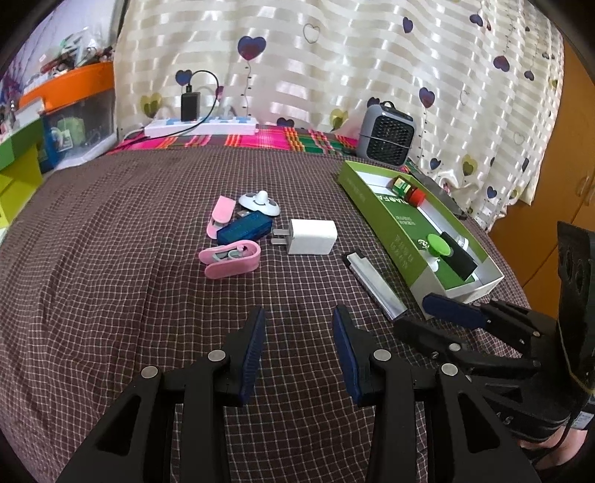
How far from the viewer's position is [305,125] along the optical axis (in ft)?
1.730

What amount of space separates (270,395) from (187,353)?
59mm

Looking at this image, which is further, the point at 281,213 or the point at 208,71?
the point at 208,71

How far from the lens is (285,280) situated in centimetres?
18.5

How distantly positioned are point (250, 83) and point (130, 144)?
0.298 metres

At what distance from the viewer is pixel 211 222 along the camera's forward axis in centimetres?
19.8

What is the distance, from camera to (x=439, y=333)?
116 mm

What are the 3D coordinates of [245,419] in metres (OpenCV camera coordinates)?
(-0.029, 0.095, 0.103)

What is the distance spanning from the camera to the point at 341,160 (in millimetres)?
405

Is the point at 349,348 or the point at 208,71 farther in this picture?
the point at 208,71

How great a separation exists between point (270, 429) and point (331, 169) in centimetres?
36.7

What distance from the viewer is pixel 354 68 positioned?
40.7 centimetres

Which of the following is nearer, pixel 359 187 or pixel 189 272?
pixel 189 272

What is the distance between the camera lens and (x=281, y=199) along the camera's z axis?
268 mm

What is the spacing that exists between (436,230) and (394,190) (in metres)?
0.096

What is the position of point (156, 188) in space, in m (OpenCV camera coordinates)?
(-0.177, -0.081, 0.243)

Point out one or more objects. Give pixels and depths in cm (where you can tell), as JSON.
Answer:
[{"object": "charger", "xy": [312, 236], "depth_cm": 18.9}, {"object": "heart-print curtain", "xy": [334, 55]}, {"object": "checked cloth", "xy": [130, 279], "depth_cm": 15.0}, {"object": "wooden cabinet", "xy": [573, 156]}, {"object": "checked tablecloth", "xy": [130, 242], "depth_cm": 17.7}]

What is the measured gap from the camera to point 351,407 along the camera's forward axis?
0.390 ft
